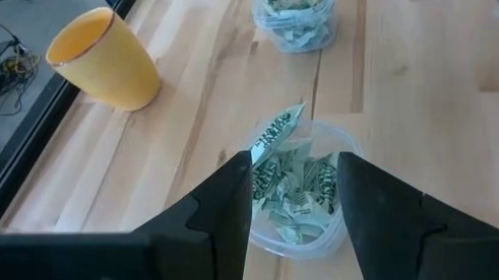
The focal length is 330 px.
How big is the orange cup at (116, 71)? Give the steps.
Actual size ≈ 12.4 cm
Endpoints: (69, 24), (148, 103)
Size in the image = √((148 - 69)² + (103 - 24)²) = 112 px
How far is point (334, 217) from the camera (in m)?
0.202
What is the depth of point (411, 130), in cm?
25.6
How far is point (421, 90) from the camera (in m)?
0.273
